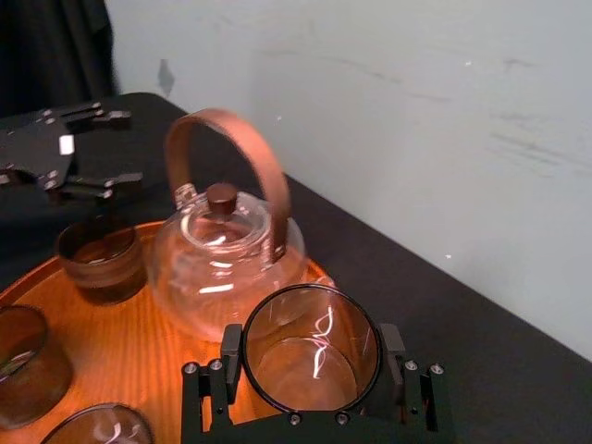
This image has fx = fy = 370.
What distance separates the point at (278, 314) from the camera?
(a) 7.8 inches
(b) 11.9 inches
(a)
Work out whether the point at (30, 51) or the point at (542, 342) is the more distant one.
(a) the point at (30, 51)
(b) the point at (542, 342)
(a)
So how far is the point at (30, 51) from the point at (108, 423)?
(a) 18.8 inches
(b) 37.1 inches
(b)
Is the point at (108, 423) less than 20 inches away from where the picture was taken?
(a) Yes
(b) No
(a)
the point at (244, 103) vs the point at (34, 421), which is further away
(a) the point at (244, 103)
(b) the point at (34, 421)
(a)
